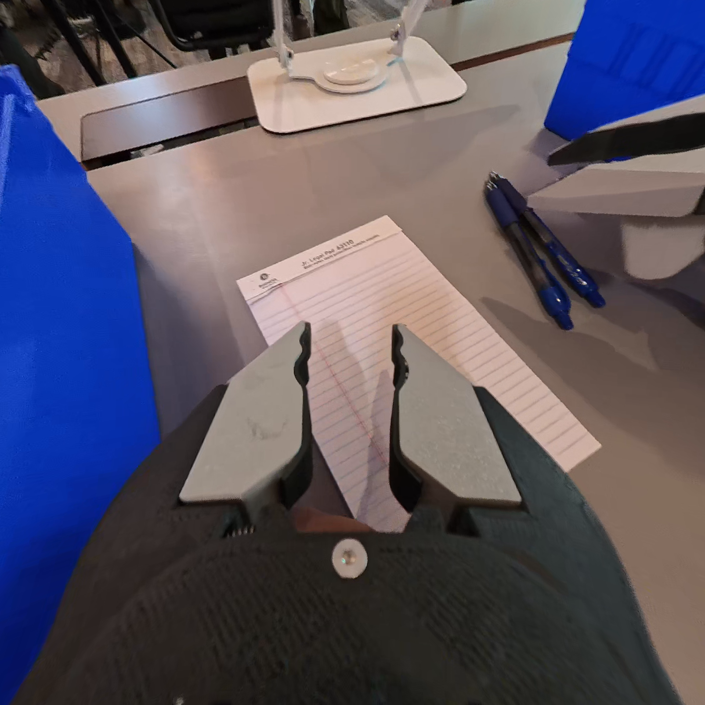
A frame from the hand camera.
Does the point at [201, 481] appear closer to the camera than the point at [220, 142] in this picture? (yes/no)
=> Yes.
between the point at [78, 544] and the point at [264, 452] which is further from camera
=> The more distant is the point at [78, 544].
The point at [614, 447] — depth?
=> The camera is 15.4 centimetres from the point at [614, 447].
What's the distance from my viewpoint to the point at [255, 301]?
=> Depth: 20.6 centimetres.
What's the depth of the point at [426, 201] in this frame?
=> Estimated at 24.7 centimetres.
